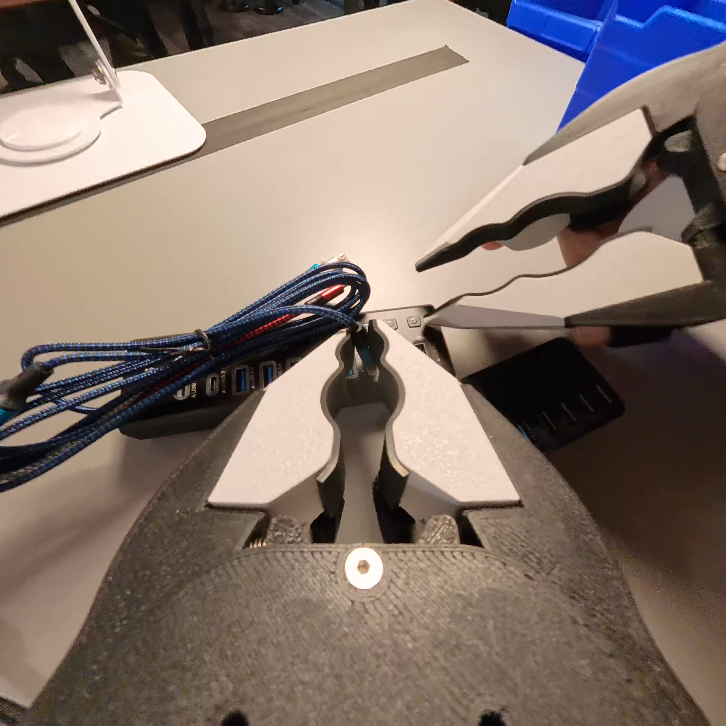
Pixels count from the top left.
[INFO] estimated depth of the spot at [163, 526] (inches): 2.4
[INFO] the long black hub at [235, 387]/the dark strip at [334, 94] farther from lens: dark strip
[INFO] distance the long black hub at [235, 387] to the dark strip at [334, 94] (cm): 35.1
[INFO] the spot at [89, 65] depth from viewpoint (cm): 164.5
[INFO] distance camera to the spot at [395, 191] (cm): 26.0
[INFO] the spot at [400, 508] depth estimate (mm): 151
